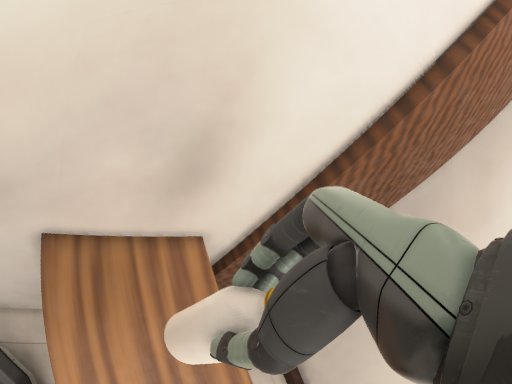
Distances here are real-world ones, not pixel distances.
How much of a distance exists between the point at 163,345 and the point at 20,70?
0.50 metres

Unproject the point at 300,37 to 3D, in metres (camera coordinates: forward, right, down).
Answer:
(0.264, 0.055, -0.190)

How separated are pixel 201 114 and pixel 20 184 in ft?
1.02

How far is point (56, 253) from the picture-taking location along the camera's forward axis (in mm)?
375

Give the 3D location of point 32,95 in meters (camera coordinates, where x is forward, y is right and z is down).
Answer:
(0.186, -0.250, -0.108)

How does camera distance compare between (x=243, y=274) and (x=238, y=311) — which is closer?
(x=238, y=311)

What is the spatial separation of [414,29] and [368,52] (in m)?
0.10

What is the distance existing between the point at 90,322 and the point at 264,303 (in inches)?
15.77

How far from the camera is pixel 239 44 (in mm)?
250

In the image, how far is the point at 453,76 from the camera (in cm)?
34.5

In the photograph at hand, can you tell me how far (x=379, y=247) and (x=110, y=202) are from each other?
1.434 feet

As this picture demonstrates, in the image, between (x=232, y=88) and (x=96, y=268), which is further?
(x=96, y=268)

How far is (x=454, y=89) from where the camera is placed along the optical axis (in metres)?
0.38

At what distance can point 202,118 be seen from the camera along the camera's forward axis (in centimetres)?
32.5

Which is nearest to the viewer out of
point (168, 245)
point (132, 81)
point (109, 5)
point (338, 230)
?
point (338, 230)

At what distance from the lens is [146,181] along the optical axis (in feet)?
1.27

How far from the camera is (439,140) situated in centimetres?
57.6

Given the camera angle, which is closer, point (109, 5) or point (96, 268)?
point (109, 5)

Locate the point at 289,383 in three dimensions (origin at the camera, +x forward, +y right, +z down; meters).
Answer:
(1.220, 0.207, 1.181)

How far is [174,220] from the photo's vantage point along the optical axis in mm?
523

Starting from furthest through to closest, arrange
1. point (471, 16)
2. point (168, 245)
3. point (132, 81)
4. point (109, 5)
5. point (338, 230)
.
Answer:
point (168, 245)
point (471, 16)
point (132, 81)
point (109, 5)
point (338, 230)

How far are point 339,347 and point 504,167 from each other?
116.3cm

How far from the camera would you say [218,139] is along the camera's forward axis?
1.216ft
